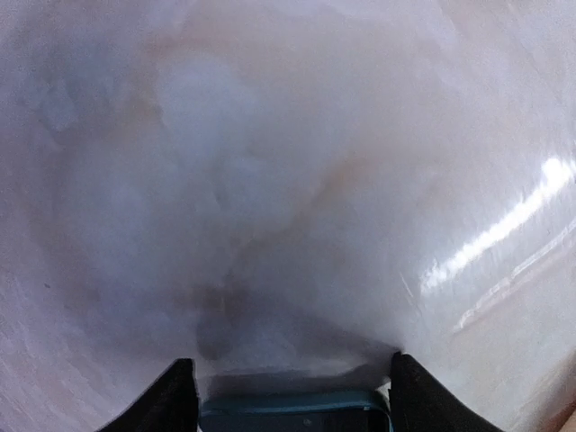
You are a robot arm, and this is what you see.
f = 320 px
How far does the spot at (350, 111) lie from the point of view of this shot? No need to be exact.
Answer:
7 centimetres
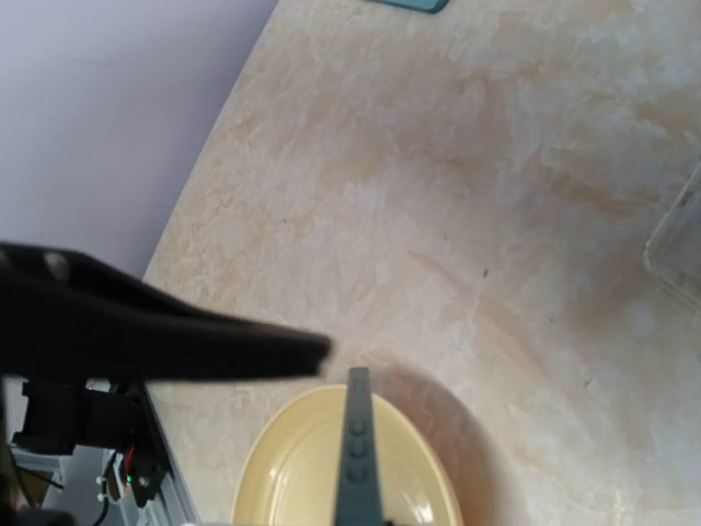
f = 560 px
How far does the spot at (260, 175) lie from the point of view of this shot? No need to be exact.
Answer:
54 centimetres
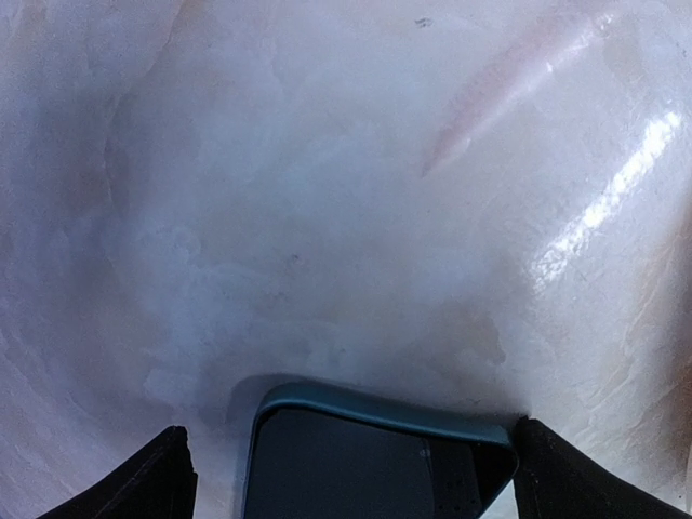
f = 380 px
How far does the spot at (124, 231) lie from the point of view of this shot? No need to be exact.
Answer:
8 centimetres
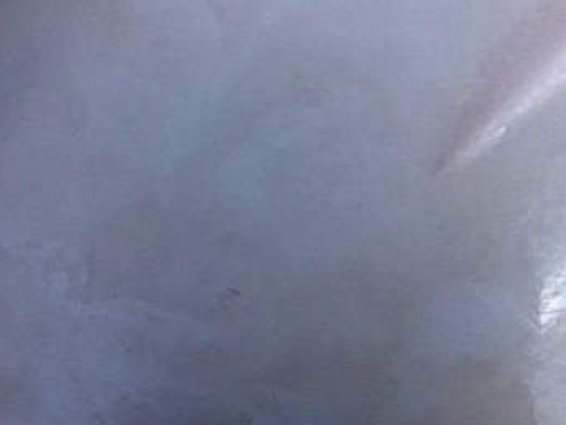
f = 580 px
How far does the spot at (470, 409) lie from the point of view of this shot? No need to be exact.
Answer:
8 centimetres
